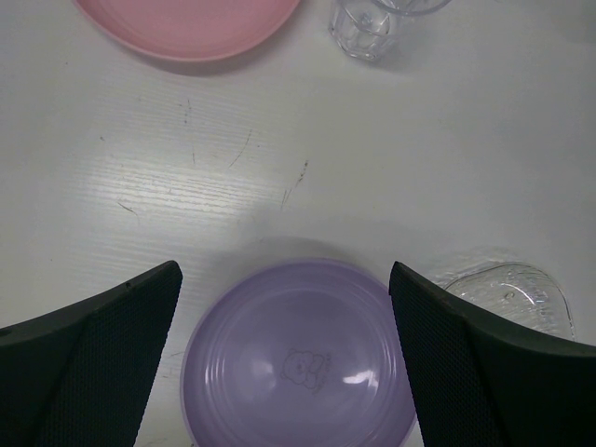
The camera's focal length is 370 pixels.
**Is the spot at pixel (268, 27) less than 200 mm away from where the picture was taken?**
No

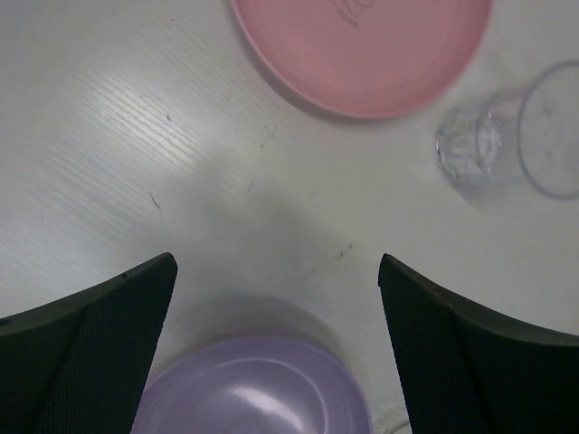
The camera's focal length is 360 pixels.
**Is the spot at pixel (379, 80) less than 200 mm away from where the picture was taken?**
No

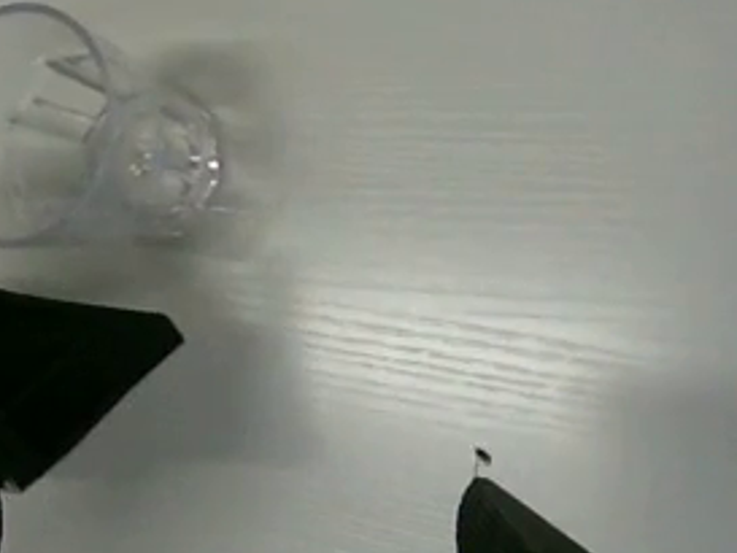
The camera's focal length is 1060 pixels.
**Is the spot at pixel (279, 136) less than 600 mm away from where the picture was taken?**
Yes

